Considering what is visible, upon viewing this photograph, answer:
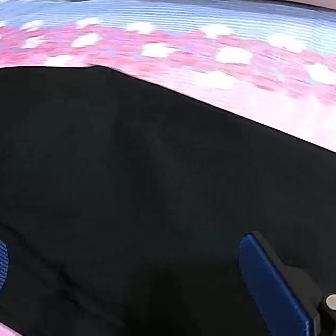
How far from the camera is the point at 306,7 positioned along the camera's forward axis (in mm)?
391

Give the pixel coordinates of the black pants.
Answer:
(149, 184)

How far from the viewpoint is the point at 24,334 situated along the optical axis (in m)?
0.155

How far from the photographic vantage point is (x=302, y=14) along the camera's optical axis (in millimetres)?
385

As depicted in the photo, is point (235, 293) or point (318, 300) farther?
point (235, 293)

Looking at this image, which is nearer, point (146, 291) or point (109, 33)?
point (146, 291)

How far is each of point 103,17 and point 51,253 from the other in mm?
381

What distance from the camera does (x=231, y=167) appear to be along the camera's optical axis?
0.217m

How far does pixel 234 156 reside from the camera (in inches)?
8.75

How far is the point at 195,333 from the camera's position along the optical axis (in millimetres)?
152

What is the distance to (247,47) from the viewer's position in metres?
0.358

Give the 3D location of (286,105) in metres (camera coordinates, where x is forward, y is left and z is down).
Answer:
(0.284, -0.110, -0.055)

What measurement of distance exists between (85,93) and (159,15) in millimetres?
234

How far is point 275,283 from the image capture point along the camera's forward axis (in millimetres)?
91

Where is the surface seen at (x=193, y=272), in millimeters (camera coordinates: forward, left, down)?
(173, -15, 57)

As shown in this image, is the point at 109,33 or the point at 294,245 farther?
the point at 109,33

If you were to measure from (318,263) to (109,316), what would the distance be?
0.398 ft

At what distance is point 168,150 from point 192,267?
8.6 cm
